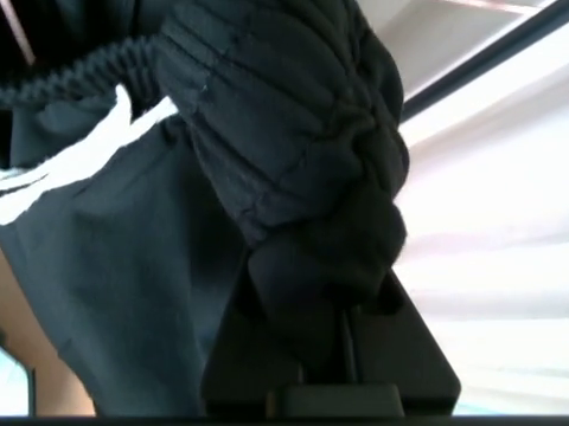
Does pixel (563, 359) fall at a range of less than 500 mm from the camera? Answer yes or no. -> no
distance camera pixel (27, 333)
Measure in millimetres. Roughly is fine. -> About 904 mm from the camera.
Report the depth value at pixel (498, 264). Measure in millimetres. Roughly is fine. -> It's 759 mm away.
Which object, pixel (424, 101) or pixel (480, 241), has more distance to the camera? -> Probably pixel (480, 241).
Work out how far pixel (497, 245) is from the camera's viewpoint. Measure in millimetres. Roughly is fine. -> 727 mm from the camera.
